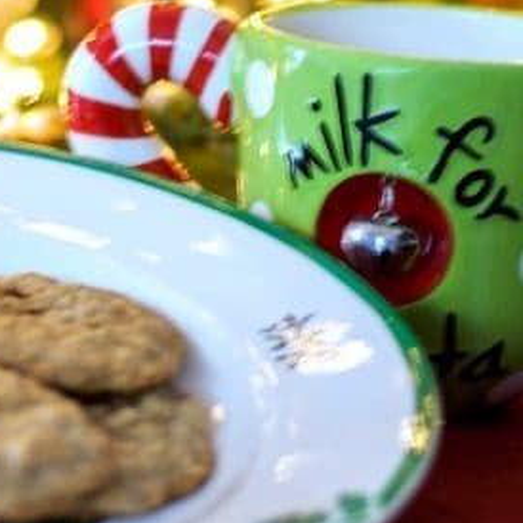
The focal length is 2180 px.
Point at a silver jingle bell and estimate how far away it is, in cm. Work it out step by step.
Pixel: (380, 245)
Edge pixels: (340, 241), (420, 251)
Apparent size = sqrt((420 - 340)**2 + (251 - 241)**2) = 81 px
Actual size ~ 2.2 cm
Distance from the camera = focal length * actual size / apparent size = 2180 * 2.2 / 81 = 59.2 cm
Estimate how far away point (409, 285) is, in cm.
60.8
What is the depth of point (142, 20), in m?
0.658
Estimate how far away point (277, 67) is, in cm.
61.2
